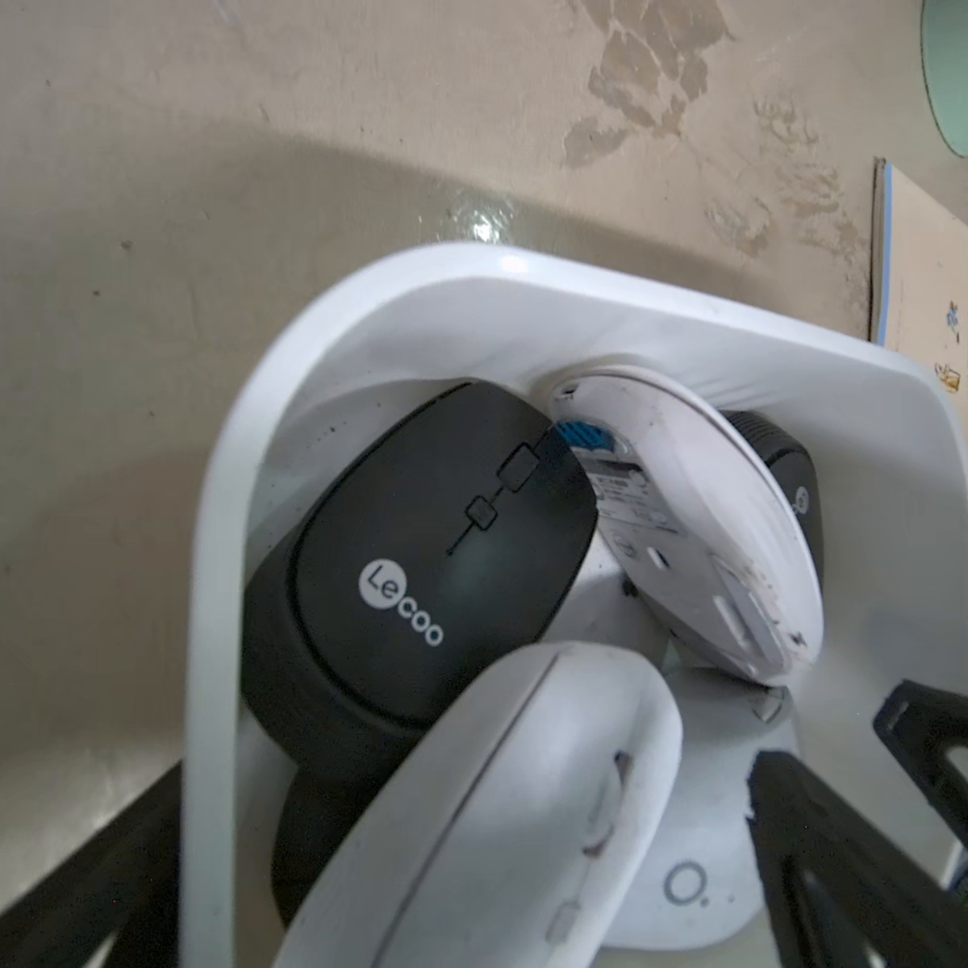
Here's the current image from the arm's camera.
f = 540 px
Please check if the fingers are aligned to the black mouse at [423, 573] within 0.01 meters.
nope

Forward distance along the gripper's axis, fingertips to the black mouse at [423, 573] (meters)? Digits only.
0.030

